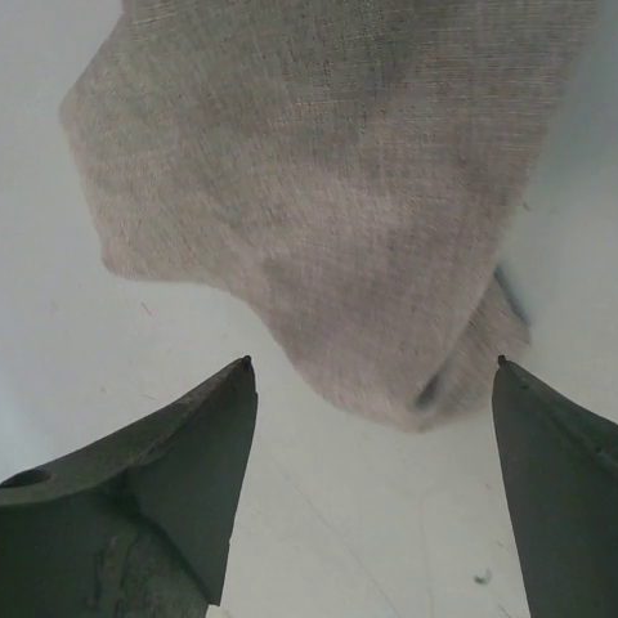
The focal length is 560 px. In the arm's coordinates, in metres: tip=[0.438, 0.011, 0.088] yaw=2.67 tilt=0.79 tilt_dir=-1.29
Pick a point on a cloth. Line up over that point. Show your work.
Cloth: at (308, 134)
Where the gripper would land: (456, 319)
Gap right in the image: about -0.055 m
Gap up in the image: about 0.058 m
Image right, in the arm's axes = (cos(yaw), sin(yaw)) = (cos(2.67), sin(2.67)) = (-0.891, 0.454)
Image up, in the arm's axes = (-sin(yaw), cos(yaw)) = (-0.454, -0.891)
Move = gap right * image right + gap up * image up = -0.055 * (-0.891, 0.454) + 0.058 * (-0.454, -0.891) = (0.023, -0.077) m
Goal = tip + move = (0.438, 0.011) + (0.023, -0.077) = (0.461, -0.066) m
Distance to move = sqrt(0.023^2 + (-0.077)^2) = 0.080 m
Lined up before moving (within 0.02 m)? 0.080 >= 0.02, so no
